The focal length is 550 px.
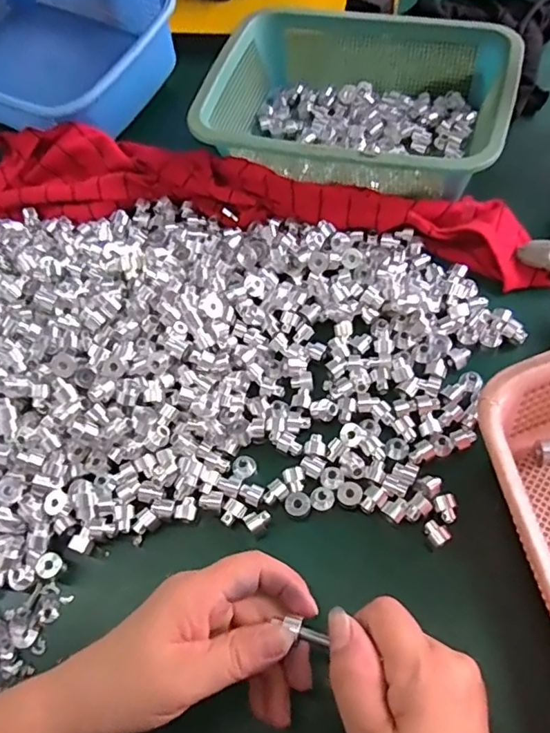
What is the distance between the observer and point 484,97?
1.797 ft

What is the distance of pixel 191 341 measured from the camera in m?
0.438

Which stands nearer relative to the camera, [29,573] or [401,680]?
[401,680]

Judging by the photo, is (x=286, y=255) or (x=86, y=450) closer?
(x=86, y=450)

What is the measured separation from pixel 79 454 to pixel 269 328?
176 mm

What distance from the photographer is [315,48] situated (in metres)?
0.587

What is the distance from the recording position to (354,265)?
46.5cm

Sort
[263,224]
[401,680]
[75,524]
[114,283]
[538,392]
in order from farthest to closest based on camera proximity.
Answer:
1. [263,224]
2. [114,283]
3. [75,524]
4. [538,392]
5. [401,680]

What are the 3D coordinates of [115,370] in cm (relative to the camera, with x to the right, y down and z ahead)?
(-12.0, 0.4, 42.1)

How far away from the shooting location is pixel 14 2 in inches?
27.57

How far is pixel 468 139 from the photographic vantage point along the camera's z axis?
537 millimetres

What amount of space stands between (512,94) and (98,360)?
0.403 m

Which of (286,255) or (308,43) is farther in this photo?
(308,43)

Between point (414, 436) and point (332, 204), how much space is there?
21.7 centimetres

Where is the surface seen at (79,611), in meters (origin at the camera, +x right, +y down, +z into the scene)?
(-0.132, 0.167, 0.368)

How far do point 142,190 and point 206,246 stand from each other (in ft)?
0.344

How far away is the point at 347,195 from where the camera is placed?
483 mm

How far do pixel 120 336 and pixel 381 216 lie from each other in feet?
0.791

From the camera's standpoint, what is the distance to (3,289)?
47.1cm

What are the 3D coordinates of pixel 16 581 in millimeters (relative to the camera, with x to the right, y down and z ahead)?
(-173, 145, 368)

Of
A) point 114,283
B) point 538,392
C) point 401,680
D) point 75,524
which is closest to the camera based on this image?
point 401,680

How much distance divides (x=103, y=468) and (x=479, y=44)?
1.674 feet

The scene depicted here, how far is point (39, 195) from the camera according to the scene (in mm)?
548
